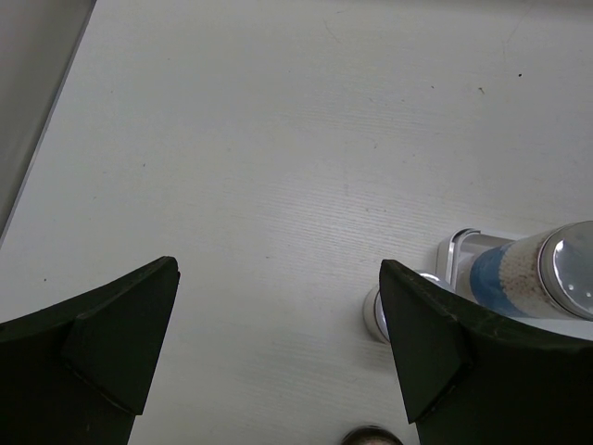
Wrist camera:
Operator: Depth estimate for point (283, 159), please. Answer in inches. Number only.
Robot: 16.1
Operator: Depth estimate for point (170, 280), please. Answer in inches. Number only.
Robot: 5.6
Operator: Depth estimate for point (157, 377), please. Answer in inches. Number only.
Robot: 14.2
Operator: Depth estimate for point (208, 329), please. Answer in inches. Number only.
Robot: 14.5
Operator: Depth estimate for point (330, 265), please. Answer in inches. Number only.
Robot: 14.8
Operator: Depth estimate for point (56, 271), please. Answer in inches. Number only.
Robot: 15.7
